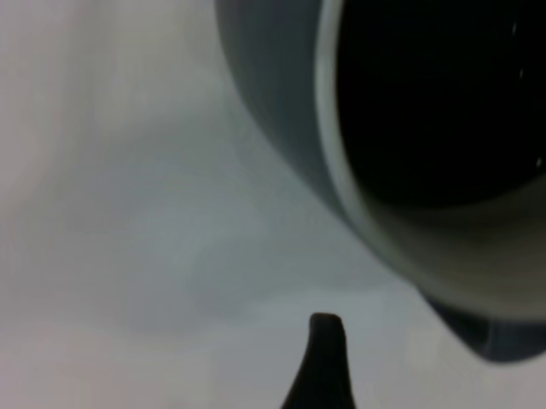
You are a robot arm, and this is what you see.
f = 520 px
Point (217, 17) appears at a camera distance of 6.1 inches.
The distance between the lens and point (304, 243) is 7.8 inches.
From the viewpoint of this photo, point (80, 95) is 6.2 inches away.
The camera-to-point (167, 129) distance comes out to 6.6 inches.
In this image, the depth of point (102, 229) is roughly 7.0 inches.
